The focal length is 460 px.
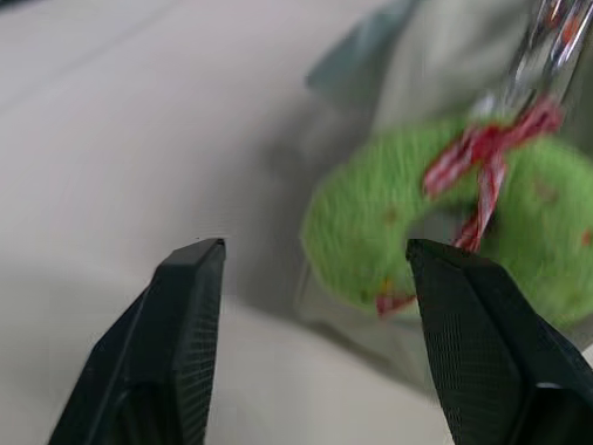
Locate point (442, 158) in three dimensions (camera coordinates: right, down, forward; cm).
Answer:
(3.4, -1.5, 11.0)

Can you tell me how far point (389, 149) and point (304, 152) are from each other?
16.3 cm

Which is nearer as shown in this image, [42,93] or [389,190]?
[389,190]

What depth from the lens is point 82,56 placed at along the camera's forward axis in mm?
307

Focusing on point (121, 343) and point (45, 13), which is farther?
point (45, 13)

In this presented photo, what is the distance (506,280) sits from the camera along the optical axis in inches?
2.99

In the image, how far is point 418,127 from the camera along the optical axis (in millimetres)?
114

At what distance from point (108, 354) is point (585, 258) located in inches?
4.09

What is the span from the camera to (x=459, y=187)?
0.358 ft

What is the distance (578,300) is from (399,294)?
0.04 metres

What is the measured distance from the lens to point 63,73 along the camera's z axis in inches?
11.56

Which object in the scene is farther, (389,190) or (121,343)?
(389,190)

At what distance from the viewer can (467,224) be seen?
114 millimetres

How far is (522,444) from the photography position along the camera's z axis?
64mm

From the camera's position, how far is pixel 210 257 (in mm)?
85

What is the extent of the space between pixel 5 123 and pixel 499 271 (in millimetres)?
278

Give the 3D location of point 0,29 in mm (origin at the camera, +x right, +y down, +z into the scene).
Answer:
(-211, -138, 313)
